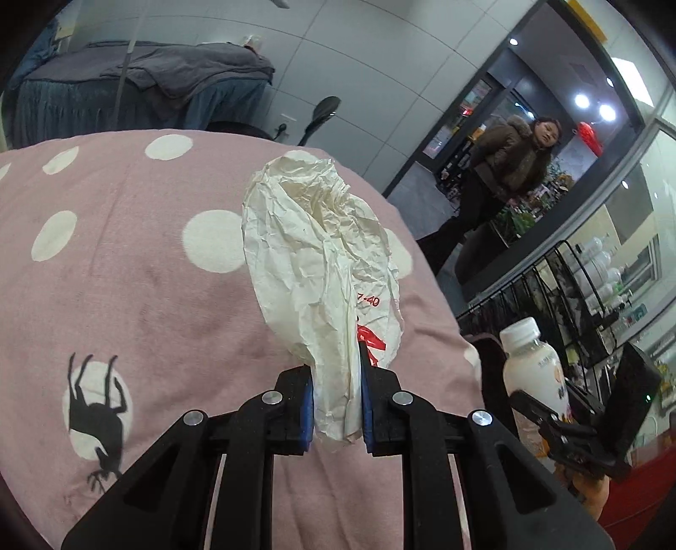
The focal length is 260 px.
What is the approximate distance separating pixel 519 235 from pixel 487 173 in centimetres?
73.2

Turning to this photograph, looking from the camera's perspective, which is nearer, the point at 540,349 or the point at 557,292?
the point at 540,349

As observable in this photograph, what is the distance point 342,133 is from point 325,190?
3.912 feet

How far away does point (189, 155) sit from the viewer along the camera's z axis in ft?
0.876

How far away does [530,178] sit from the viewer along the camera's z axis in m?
1.277

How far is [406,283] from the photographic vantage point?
29.5 cm

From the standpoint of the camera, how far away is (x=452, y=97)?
0.863 meters

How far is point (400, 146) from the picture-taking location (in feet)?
3.631

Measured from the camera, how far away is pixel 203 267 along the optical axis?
0.210 m

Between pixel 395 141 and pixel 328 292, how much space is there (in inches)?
48.87

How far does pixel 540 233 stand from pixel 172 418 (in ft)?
5.979

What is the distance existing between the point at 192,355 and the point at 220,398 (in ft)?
0.130

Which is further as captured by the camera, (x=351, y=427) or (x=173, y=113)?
(x=173, y=113)

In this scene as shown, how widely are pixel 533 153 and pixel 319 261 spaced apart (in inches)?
72.04

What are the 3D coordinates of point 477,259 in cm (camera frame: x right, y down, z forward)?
(117.0, -21.0, 197.7)

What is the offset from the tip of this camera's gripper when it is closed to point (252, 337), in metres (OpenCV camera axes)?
(-0.071, 0.009, 0.071)

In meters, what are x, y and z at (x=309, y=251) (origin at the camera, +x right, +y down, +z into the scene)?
(-0.012, -0.013, 0.099)

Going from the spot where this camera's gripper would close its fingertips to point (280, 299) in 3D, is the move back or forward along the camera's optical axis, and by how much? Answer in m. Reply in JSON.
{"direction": "back", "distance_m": 0.035}

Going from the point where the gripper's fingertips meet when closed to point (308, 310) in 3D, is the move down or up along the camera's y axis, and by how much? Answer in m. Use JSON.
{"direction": "up", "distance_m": 0.025}

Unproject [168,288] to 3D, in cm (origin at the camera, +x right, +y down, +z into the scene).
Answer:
(-14.2, 0.3, 18.2)

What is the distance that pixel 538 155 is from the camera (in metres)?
1.146

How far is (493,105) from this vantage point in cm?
290.4

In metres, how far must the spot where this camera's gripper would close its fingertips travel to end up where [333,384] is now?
0.043

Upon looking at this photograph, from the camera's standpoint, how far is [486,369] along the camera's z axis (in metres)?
0.484

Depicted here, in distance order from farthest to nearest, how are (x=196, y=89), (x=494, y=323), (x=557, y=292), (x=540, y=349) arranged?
(x=494, y=323)
(x=557, y=292)
(x=196, y=89)
(x=540, y=349)

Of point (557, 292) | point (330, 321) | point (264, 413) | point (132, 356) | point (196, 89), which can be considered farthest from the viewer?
point (557, 292)

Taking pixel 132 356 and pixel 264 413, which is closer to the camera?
pixel 264 413
